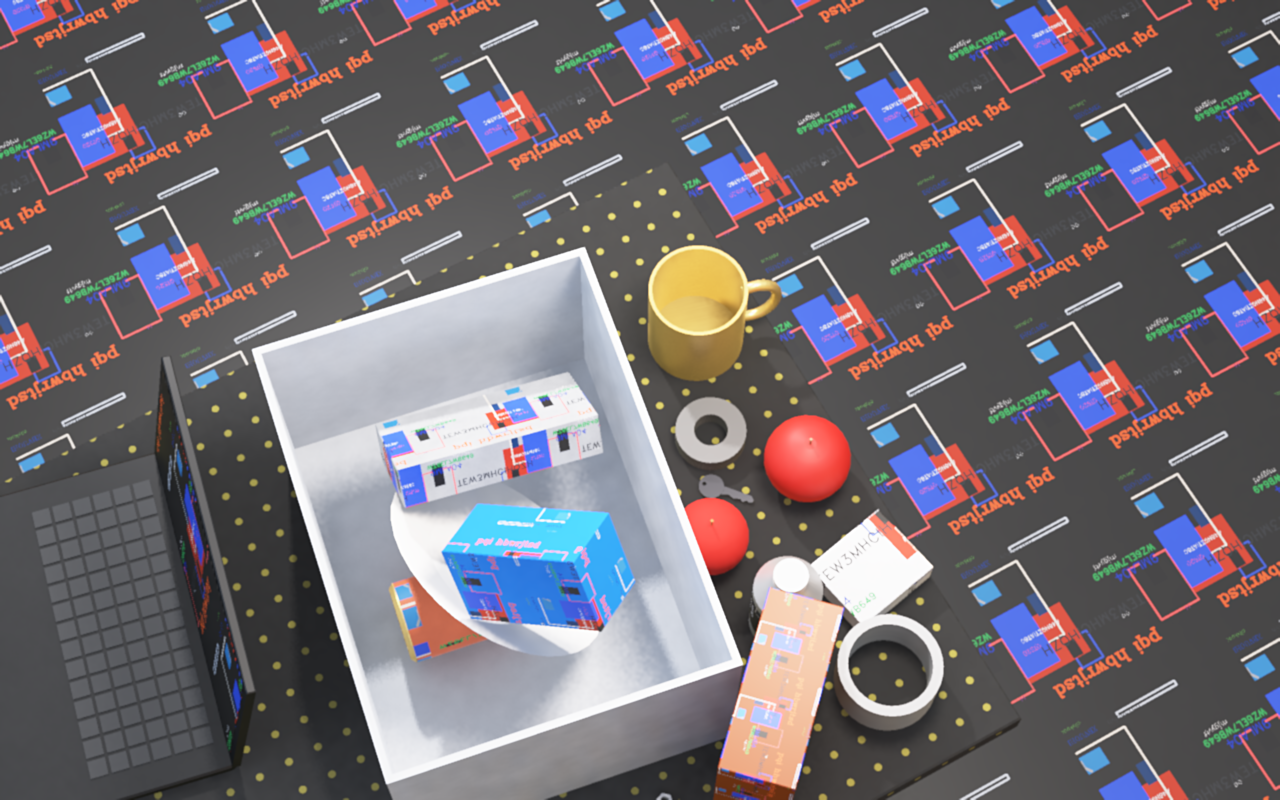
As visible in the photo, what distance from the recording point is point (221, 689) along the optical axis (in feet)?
6.57

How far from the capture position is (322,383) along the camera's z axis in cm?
205.9

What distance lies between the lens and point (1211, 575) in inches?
121.35

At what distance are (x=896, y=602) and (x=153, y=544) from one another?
2.247 feet

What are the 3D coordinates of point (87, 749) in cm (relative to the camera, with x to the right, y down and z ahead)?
(-49.0, 31.0, 203.9)

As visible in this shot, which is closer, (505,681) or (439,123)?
(505,681)

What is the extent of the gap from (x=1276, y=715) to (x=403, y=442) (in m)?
1.50

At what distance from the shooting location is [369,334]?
2.00m

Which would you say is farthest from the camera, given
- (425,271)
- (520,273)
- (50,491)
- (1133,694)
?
(425,271)

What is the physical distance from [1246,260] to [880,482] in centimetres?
63.5

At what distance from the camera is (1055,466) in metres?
3.14

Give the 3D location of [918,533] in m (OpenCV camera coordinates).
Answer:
(0.376, 0.180, 3.104)

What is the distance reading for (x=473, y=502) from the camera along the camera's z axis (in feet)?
6.77

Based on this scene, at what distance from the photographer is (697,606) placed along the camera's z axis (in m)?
1.97

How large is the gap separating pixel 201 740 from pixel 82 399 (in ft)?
4.05

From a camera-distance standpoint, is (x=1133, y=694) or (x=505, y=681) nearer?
(x=505, y=681)

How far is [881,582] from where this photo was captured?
2.09m

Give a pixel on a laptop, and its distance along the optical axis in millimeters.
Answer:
[119,629], 2083 millimeters
